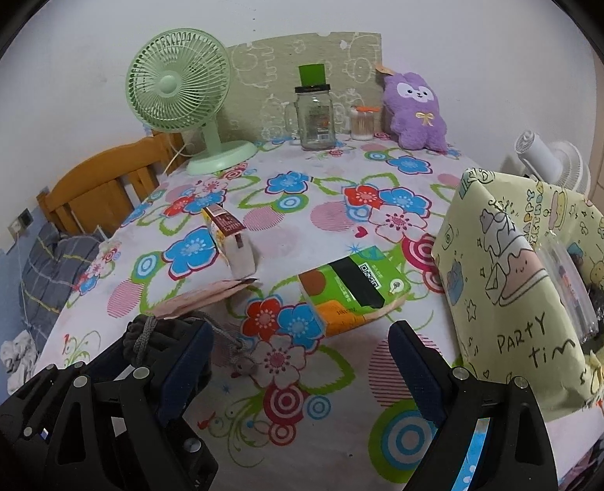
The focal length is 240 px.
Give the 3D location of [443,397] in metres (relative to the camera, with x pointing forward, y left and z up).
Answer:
(0.057, -0.046, -0.049)

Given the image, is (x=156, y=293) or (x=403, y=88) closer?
(x=156, y=293)

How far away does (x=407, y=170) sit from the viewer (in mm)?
363

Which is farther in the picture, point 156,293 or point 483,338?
point 156,293

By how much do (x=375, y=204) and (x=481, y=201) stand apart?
18.0cm

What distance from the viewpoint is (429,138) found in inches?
16.64

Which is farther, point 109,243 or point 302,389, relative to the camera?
point 109,243

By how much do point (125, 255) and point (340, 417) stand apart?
334mm

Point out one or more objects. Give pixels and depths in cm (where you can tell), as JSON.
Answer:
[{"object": "clear bottle", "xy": [571, 286]}, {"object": "green tissue pack", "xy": [352, 286], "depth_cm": 17.2}]

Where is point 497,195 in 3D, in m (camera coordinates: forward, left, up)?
(0.130, -0.143, 0.039)

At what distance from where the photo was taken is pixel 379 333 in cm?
16.0

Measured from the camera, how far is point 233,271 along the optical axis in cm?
21.1

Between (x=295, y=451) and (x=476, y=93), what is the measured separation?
81.8cm

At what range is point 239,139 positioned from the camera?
23.35 inches

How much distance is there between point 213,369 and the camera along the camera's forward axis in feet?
0.494

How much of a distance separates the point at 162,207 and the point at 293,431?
0.402m

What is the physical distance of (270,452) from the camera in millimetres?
103

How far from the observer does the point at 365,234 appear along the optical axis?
0.246 m
